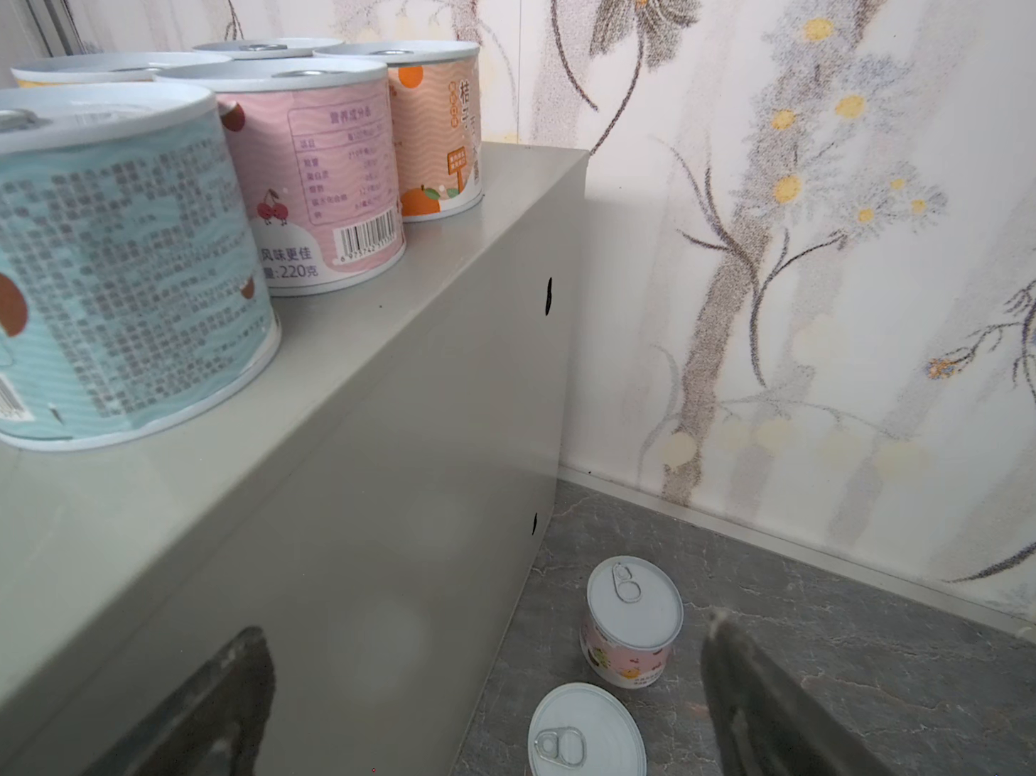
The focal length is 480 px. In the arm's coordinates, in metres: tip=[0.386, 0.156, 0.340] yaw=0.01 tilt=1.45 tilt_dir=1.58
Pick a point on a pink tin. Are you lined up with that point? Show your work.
Pink tin: at (632, 620)
Spot straight below the gripper: below the image
Error right in the image ≈ 0.113 m
Error up in the image ≈ 0.165 m
Image right, in the arm's axes = (cos(yaw), sin(yaw)) = (cos(0.01), sin(0.01)) = (1.000, 0.010)
Image up, in the arm's axes = (-sin(yaw), cos(yaw)) = (-0.010, 1.000)
Move = error right × image right + error up × image up = 0.113 × (1.000, 0.010) + 0.165 × (-0.010, 1.000) = (0.111, 0.166) m
Target = tip + move = (0.386, 0.156) + (0.111, 0.166) = (0.497, 0.322) m
Distance to move = √(0.111² + 0.166²) = 0.200 m
Lined up (within 0.02 m)? 0.200 ≥ 0.02, so no
